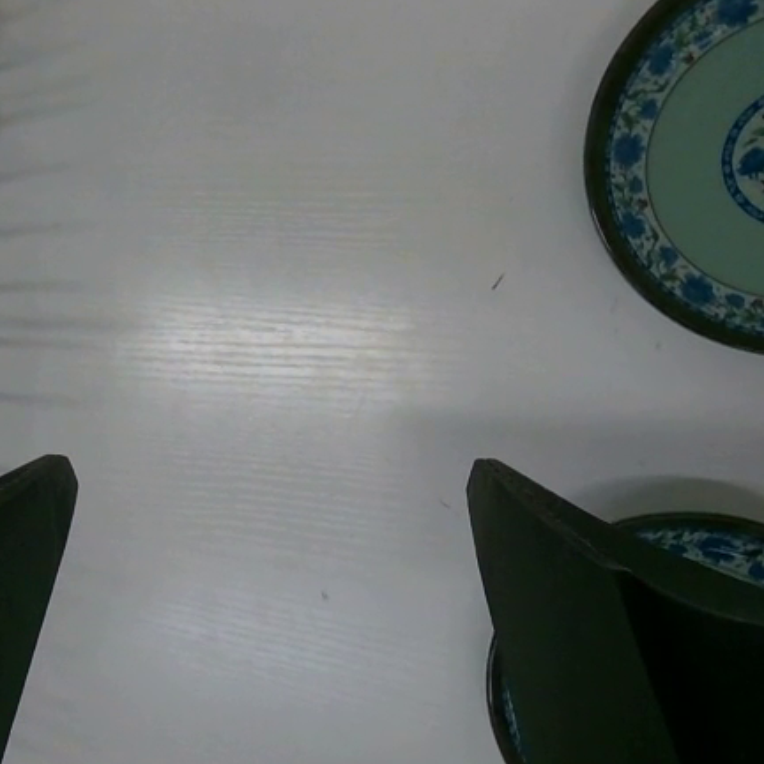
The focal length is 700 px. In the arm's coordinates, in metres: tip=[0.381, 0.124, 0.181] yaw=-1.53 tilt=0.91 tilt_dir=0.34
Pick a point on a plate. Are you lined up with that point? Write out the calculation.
Plate: pixel (717, 121)
Spot straight below the gripper: (417, 424)
Gap right in the picture ≈ 0.114 m
Gap up in the picture ≈ 0.117 m
Picture right, in the arm's axes = (cos(yaw), sin(yaw)) = (cos(-1.53), sin(-1.53)) = (0.041, -0.999)
Picture up, in the arm's axes = (-sin(yaw), cos(yaw)) = (0.999, 0.041)
Move = gap right · picture right + gap up · picture up = 0.114 · (0.041, -0.999) + 0.117 · (0.999, 0.041) = (0.122, -0.109) m
Target = tip + move = (0.381, 0.124) + (0.122, -0.109) = (0.503, 0.015) m
Distance to move = √(0.122² + (-0.109)²) = 0.164 m
Lined up (within 0.02 m)? 0.164 ≥ 0.02, so no
